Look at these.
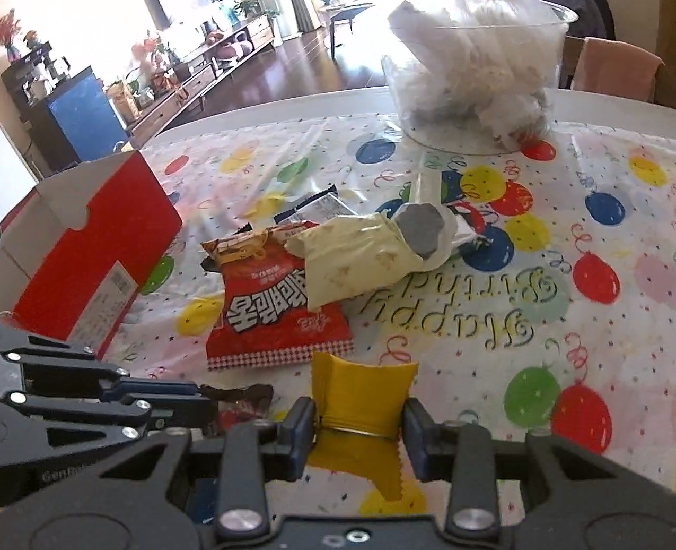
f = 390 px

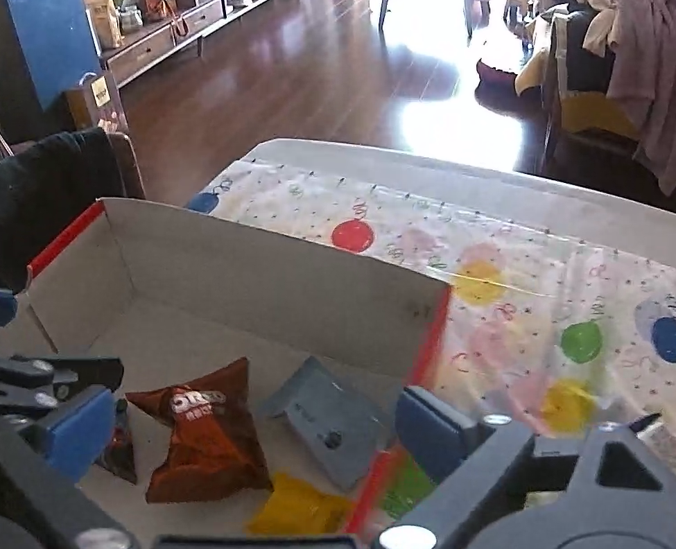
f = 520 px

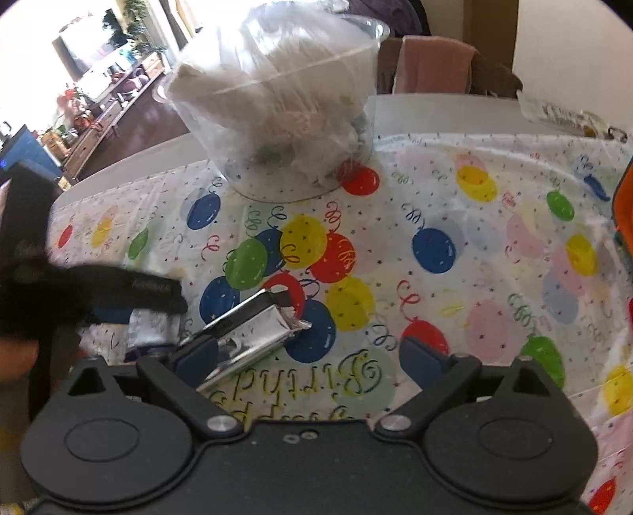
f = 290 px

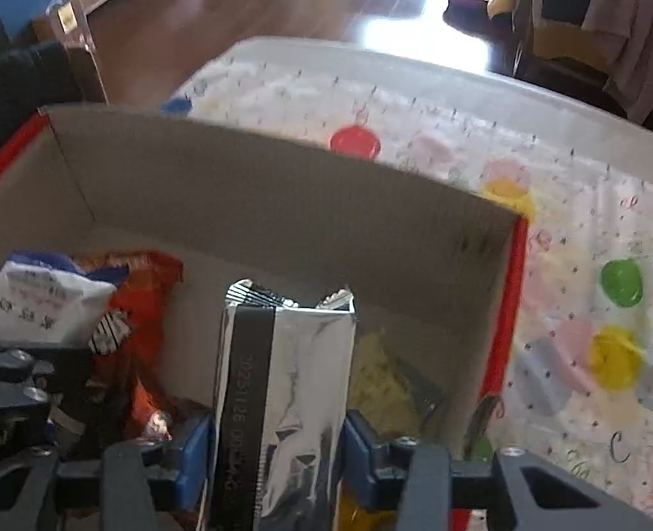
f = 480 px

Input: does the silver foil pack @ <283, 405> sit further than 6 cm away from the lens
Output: yes
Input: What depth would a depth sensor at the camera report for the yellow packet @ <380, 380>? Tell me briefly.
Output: It's about 21.5 cm away.
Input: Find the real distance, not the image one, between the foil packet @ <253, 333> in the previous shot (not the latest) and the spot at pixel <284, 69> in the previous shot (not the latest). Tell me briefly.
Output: Roughly 20.0 cm in a straight line.
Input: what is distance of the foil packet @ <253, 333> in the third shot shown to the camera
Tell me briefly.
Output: Maybe 21.2 cm.
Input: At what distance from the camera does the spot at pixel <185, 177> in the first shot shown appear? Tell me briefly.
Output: Approximately 51.9 cm.
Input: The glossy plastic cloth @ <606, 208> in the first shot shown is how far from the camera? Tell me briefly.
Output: I'd say 29.1 cm.
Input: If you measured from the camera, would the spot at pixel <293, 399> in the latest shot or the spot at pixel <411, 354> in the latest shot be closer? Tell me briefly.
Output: That would be the spot at pixel <293, 399> in the latest shot.
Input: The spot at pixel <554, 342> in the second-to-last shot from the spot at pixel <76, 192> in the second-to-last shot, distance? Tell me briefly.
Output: It's about 78.2 cm.
